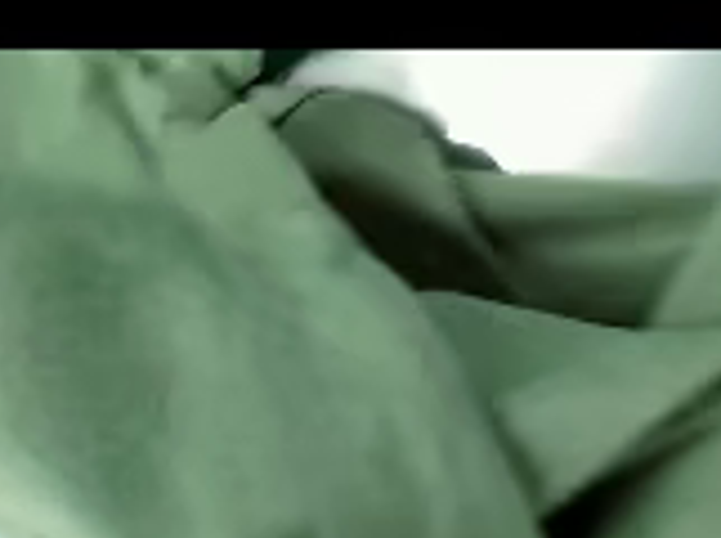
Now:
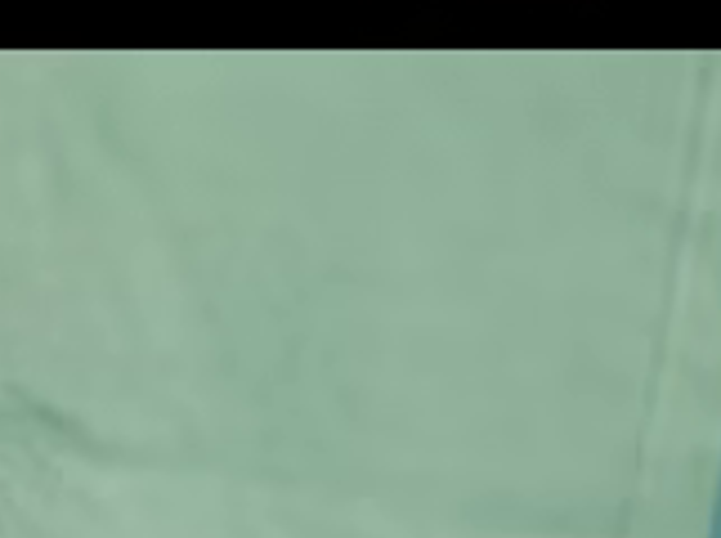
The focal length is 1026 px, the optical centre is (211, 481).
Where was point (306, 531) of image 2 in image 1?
out of view
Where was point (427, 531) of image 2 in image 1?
out of view
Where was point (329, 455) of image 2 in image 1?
out of view
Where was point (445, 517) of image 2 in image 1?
out of view
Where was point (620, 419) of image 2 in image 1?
out of view
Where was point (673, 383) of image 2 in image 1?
out of view
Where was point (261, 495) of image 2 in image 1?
out of view
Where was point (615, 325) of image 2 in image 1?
out of view
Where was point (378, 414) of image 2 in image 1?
out of view
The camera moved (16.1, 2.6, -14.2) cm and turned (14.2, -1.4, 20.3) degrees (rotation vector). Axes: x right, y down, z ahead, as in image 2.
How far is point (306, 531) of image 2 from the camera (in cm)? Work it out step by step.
Same point in image 1: out of view, so can't triangulate
Depth by eye ≈ 35.4 cm
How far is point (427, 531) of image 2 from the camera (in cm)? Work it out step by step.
Same point in image 1: out of view, so can't triangulate
Depth by eye ≈ 33.5 cm
